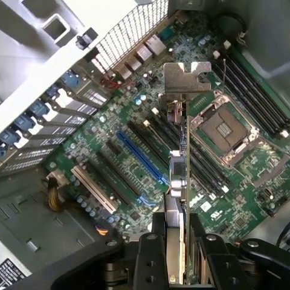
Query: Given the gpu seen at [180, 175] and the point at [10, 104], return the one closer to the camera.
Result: The gpu seen at [180, 175] is closer to the camera.
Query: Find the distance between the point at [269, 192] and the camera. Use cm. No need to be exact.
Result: Roughly 33 cm from the viewpoint.
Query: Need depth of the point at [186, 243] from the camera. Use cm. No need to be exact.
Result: Approximately 13 cm.
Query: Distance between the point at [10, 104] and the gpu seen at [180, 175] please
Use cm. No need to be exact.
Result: Approximately 15 cm.
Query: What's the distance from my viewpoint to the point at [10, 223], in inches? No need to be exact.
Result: The depth is 9 in.
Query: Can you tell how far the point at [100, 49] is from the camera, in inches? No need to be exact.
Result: That's 9 in.
